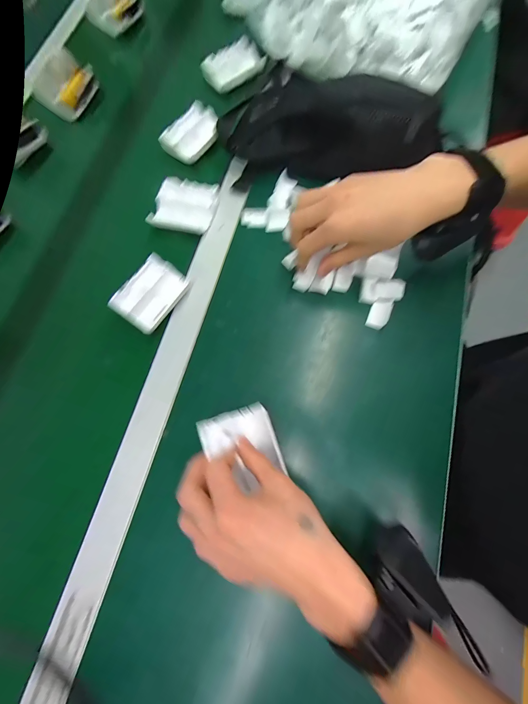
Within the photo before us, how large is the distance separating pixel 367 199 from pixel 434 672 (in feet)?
1.18

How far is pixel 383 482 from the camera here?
1.210 feet

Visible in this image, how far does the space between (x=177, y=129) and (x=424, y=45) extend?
0.34m

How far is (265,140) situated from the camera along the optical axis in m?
0.36

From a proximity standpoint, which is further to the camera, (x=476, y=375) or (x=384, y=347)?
(x=384, y=347)

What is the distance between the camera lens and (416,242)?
0.30 m

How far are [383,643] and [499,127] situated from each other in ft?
3.18

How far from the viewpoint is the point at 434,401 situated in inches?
15.11

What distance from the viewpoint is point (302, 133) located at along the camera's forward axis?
0.35 meters

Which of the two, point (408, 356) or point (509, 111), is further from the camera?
point (509, 111)

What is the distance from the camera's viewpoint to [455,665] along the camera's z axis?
0.20 m

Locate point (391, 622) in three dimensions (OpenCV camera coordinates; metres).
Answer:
(0.088, 0.186, 0.196)

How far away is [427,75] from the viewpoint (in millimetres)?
367

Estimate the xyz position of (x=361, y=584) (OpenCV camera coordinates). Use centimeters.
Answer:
(6.9, 16.6, 20.3)

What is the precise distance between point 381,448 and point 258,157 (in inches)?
16.81

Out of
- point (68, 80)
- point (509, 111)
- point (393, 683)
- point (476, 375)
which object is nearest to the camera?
point (393, 683)

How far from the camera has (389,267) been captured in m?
0.34

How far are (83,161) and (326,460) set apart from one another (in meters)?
0.82

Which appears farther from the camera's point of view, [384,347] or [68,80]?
[68,80]

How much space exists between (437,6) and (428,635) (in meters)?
0.66

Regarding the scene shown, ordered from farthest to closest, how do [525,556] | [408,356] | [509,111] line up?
[509,111] > [408,356] > [525,556]

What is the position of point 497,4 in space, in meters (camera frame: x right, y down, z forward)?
(0.363, -0.540, 0.443)

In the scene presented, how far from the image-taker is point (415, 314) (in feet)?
1.25
